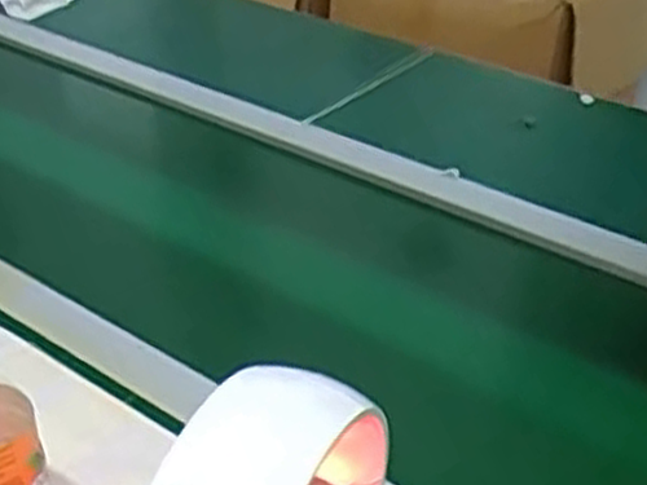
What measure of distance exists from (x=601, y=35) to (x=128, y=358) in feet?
4.306

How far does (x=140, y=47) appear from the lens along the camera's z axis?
4.242ft

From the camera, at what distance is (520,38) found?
180.2cm

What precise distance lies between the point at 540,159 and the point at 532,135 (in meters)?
0.028

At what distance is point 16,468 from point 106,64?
0.671 metres

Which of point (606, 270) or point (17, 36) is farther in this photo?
point (17, 36)

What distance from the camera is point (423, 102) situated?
105.6 cm

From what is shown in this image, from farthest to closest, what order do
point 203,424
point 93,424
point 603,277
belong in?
point 603,277
point 93,424
point 203,424

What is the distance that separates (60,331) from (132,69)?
16.70 inches

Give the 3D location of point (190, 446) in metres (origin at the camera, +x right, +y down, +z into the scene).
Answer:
(-0.051, 0.078, 0.376)

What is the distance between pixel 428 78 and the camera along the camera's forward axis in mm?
1077

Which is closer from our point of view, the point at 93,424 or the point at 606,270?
the point at 93,424

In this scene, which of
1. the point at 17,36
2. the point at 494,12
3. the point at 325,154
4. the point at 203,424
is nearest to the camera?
the point at 203,424

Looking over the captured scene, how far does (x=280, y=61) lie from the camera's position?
130.2cm

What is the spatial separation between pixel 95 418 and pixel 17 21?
2.389 feet

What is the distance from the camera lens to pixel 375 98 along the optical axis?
1.054 metres

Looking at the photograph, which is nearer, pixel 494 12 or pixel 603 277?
pixel 603 277

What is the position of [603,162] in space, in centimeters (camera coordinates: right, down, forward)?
(27.7, -8.0, 100.6)

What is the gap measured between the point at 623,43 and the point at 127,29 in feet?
3.293

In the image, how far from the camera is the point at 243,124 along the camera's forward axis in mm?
1019

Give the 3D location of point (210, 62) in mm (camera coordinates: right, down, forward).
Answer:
(-151, -239, 1303)

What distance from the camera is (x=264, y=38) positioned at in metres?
1.352

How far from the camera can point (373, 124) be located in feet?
3.446
